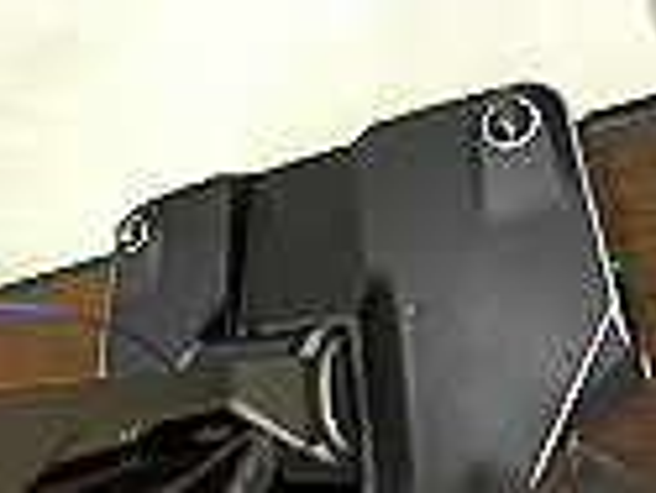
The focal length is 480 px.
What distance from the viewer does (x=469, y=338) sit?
1.426 feet

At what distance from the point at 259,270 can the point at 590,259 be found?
0.387m

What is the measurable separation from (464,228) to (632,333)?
17.2 centimetres

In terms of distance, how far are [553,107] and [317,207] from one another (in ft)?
0.959

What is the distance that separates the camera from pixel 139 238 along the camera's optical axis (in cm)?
69.4

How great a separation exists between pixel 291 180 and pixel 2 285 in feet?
3.243

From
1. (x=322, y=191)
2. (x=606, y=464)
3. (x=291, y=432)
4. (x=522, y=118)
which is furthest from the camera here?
(x=322, y=191)

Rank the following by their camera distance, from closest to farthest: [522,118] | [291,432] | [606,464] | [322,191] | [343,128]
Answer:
1. [606,464]
2. [291,432]
3. [522,118]
4. [322,191]
5. [343,128]

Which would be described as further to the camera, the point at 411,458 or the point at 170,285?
the point at 170,285

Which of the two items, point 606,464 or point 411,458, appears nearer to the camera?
point 606,464

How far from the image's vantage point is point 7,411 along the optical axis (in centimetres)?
20.4

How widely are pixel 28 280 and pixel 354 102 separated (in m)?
0.914

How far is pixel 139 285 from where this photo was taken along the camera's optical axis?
2.233ft

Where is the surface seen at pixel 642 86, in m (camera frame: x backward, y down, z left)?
(-0.622, -0.219, -0.430)

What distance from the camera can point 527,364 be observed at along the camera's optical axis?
1.336 ft

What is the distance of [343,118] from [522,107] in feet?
1.397

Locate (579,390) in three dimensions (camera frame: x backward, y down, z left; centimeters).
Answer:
(-38.3, 12.1, -21.0)

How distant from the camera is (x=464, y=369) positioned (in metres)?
0.430

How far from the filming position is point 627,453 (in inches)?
21.95

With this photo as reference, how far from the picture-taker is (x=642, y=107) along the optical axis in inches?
24.55

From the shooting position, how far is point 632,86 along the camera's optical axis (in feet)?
2.059

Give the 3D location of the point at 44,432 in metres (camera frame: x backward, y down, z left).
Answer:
(-0.213, 0.082, 0.124)

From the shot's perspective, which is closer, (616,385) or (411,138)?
(616,385)
